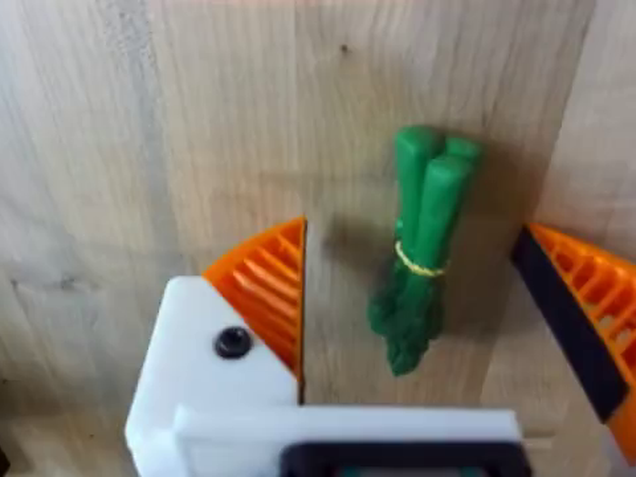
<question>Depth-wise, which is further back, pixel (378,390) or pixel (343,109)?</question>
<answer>Pixel (378,390)</answer>
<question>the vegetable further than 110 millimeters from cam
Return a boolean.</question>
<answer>True</answer>
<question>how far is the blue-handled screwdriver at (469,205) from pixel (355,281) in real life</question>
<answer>I can't answer that: there isn't a blue-handled screwdriver in the photo.</answer>
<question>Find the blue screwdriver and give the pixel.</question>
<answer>No blue screwdriver in view, so I can't say.</answer>
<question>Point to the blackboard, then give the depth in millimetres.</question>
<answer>I can't see the blackboard here.</answer>
